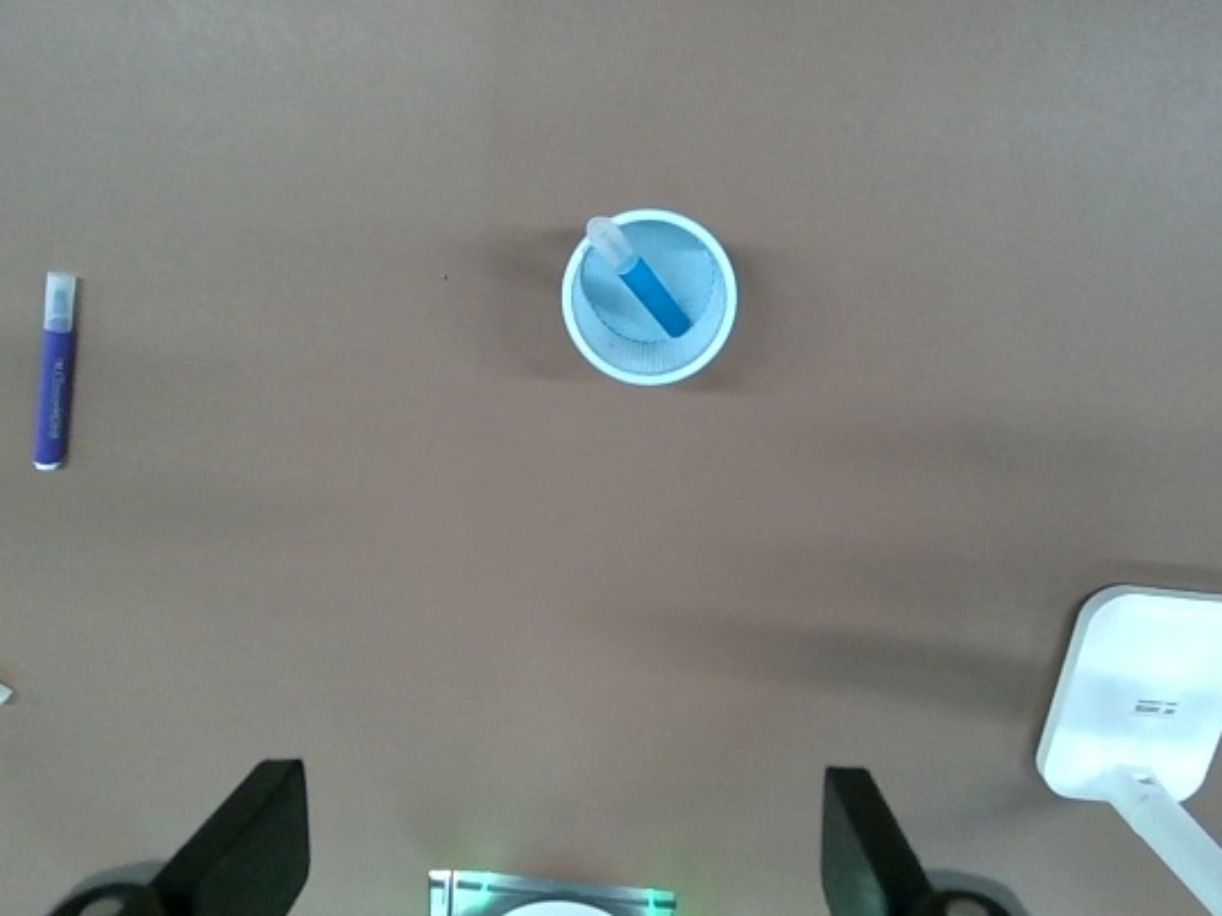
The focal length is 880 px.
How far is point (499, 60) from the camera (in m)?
0.505
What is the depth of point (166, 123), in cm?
51.7
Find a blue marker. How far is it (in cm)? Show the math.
Location: (60, 341)
Edge pixels: (48, 470), (63, 276)
Apparent span = sqrt((63 - 48)**2 + (470 - 276)**2) = 195 px
True span ~ 12.9 cm
Distance = focal length * true span / apparent span = 880 * 12.9 / 195 = 58.2 cm
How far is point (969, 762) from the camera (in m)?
0.647
